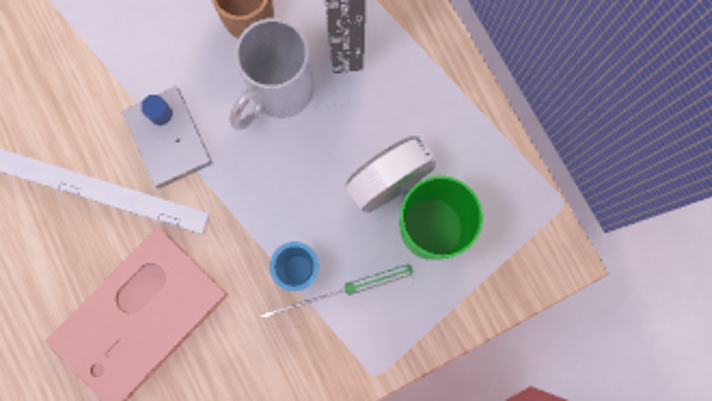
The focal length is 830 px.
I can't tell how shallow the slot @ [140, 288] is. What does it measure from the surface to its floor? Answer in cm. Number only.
0.9
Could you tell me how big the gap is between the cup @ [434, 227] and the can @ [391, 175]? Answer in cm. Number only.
0.9
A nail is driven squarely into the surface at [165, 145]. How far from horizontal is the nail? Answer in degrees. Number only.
89
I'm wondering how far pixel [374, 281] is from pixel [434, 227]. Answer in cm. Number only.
8.0
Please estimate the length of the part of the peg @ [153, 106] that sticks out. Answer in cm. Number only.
3.0
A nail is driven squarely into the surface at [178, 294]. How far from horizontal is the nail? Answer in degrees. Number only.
89
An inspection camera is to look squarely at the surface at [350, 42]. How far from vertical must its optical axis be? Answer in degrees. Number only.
90
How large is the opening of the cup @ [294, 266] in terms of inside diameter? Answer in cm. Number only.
3.6
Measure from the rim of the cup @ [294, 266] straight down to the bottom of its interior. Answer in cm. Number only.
5.1
